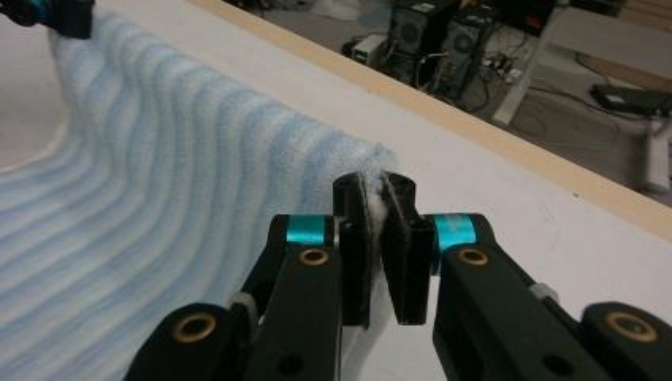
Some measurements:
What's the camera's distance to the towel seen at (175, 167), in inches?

7.6in.

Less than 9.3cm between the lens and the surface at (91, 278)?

No.

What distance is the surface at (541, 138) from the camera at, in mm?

1397mm.

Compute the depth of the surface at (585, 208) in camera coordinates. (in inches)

9.9in.

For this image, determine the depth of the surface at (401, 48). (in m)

1.485m.

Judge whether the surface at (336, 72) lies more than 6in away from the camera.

Yes.

